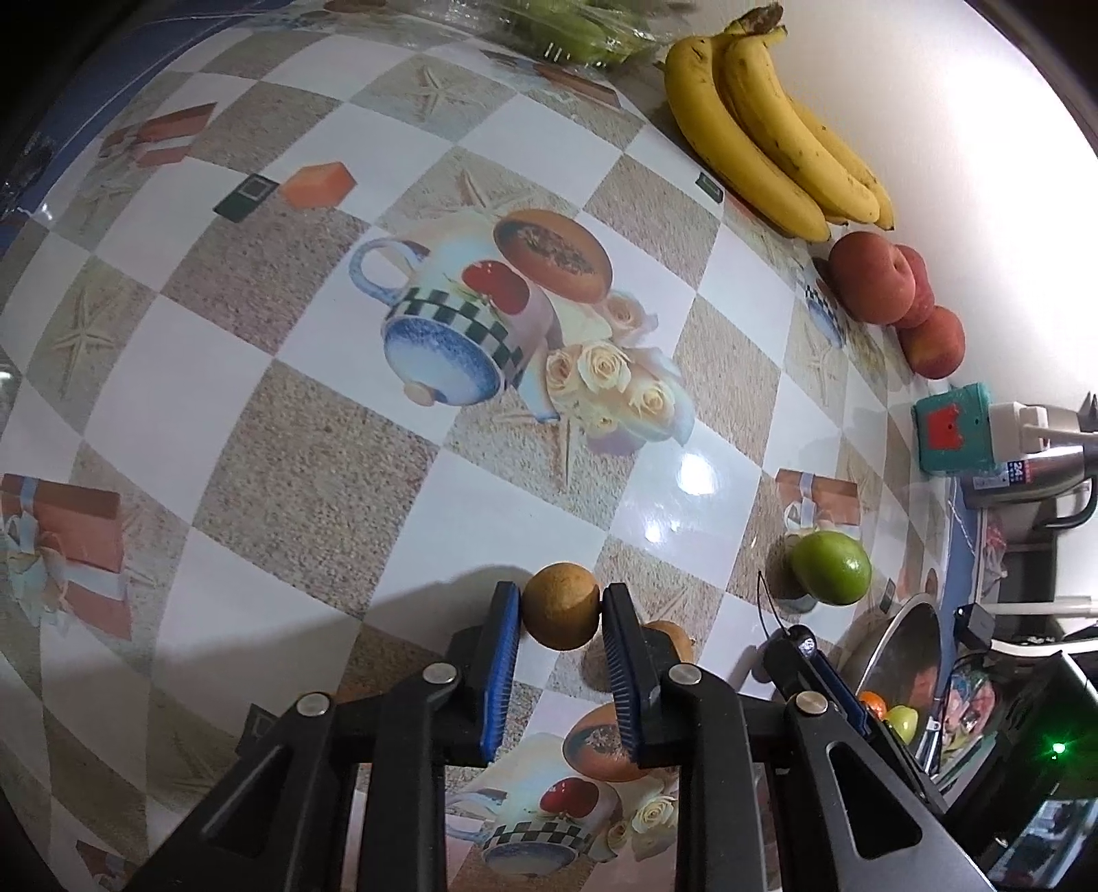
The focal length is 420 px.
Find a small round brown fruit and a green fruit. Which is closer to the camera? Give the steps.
Small round brown fruit: pixel (562, 593), depth: about 11.6 cm
Green fruit: pixel (829, 562), depth: about 16.7 cm
Compare the depths: 11.6 < 16.7
Closer to the camera: small round brown fruit
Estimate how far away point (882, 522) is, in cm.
23.6
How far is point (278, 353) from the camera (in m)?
0.112
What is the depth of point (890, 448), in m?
0.251
